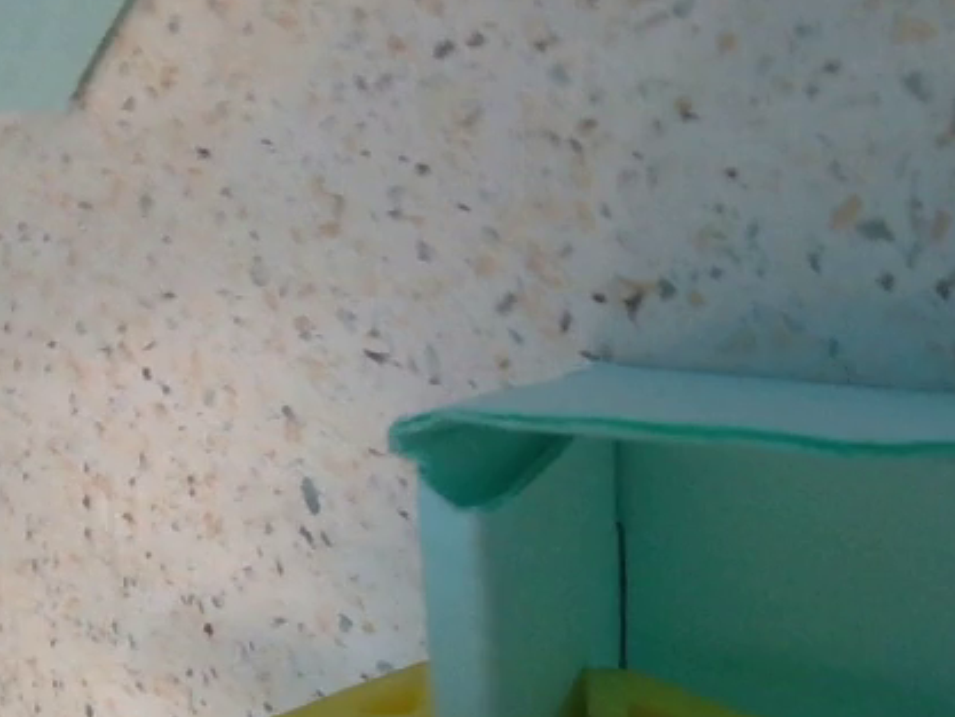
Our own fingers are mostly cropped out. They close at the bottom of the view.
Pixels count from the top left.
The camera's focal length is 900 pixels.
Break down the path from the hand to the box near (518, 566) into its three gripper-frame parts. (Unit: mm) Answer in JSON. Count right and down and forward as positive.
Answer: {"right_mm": -1, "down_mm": -28, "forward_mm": -11}
